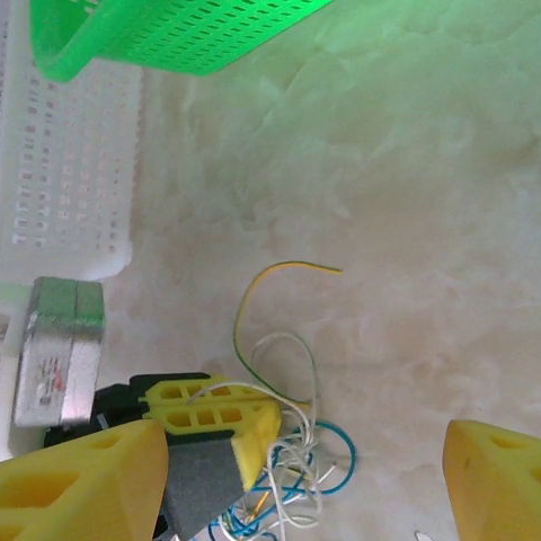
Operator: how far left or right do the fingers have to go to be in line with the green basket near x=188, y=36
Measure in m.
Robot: 0.060m left.
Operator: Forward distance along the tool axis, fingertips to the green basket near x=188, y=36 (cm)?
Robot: 19.6cm.
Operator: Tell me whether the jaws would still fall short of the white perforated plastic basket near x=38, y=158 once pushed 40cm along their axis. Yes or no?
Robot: No.
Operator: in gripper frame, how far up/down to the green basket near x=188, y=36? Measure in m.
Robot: 0.085m up.
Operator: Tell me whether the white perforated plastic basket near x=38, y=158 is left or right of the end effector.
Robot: Left.
